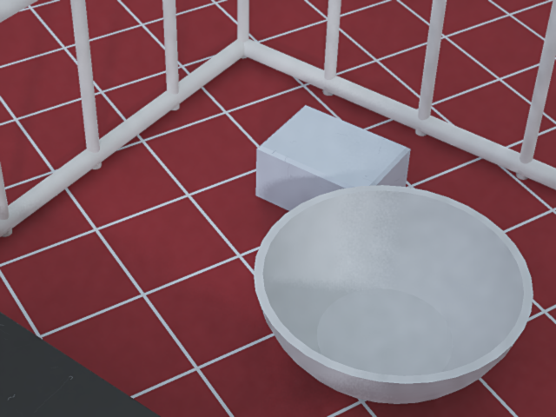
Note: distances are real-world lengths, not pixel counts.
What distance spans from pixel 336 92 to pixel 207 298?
0.434 feet

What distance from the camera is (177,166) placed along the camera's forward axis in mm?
469

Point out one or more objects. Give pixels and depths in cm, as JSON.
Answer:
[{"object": "block", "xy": [324, 159], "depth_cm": 43.3}]

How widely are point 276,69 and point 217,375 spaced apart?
0.18 m

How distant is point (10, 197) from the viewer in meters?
0.45

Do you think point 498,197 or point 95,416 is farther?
point 498,197

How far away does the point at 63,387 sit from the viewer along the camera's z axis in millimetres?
324

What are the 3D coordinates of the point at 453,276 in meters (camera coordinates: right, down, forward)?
(0.062, 0.024, 0.407)

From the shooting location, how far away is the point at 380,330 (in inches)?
15.69

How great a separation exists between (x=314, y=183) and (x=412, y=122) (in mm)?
75

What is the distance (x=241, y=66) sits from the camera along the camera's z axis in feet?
1.72

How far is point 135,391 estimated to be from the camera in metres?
0.38

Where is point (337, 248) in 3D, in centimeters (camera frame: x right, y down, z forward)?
(2.1, 1.4, 41.2)

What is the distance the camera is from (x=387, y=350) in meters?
0.39

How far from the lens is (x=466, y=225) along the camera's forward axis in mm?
402

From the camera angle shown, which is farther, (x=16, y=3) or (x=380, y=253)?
(x=380, y=253)

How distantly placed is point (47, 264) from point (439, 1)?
0.18m

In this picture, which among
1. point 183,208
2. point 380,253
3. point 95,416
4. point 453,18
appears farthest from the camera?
point 453,18
